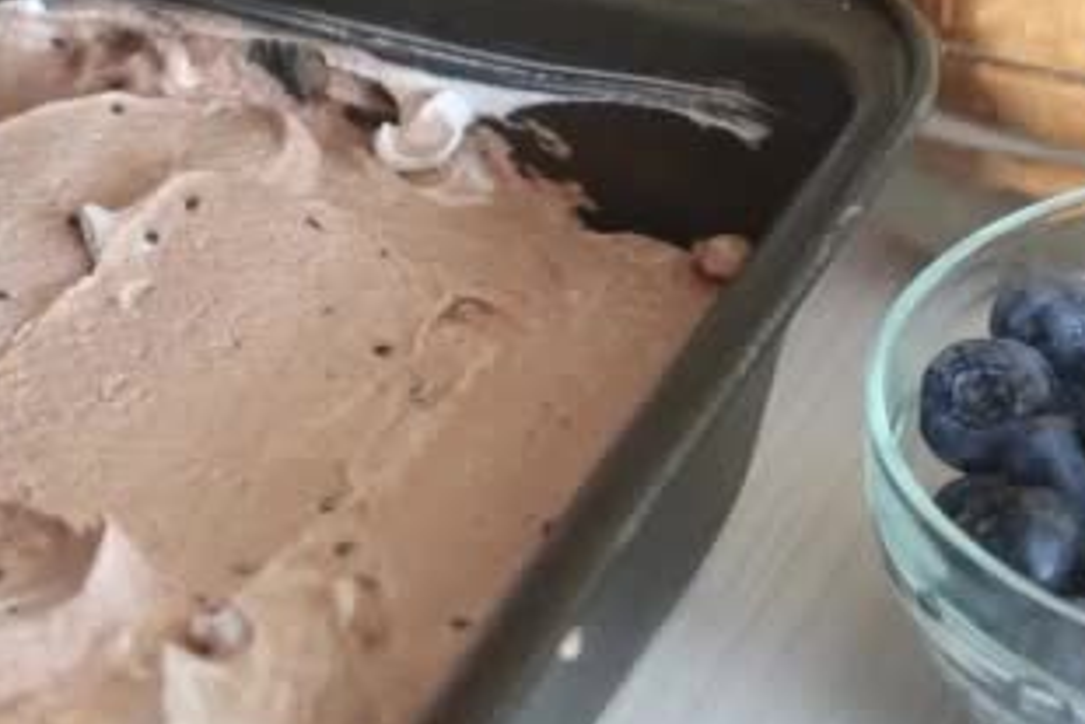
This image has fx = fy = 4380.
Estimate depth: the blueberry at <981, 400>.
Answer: 46 centimetres
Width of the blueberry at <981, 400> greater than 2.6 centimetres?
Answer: no
